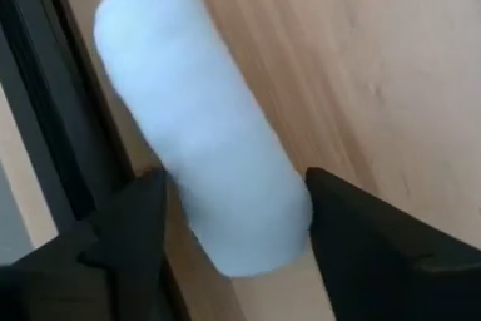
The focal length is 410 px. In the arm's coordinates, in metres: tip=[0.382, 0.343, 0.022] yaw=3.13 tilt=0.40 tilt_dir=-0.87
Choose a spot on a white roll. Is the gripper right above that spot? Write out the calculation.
White roll: at (201, 174)
Going straight down, the gripper lands at: (232, 189)
Error right in the picture ≈ -0.004 m
Error up in the picture ≈ 0.007 m
Picture right, in the arm's axes = (cos(yaw), sin(yaw)) = (cos(3.13), sin(3.13)) = (-1.000, 0.012)
Picture up, in the arm's axes = (-sin(yaw), cos(yaw)) = (-0.012, -1.000)
Move = error right · picture right + error up · picture up = -0.004 · (-1.000, 0.012) + 0.007 · (-0.012, -1.000) = (0.004, -0.007) m
Target = tip + move = (0.382, 0.343) + (0.004, -0.007) = (0.386, 0.336) m
Length of the move = √(0.004² + (-0.007)²) = 0.008 m
Lined up (within 0.02 m)? 0.008 < 0.02, so yes
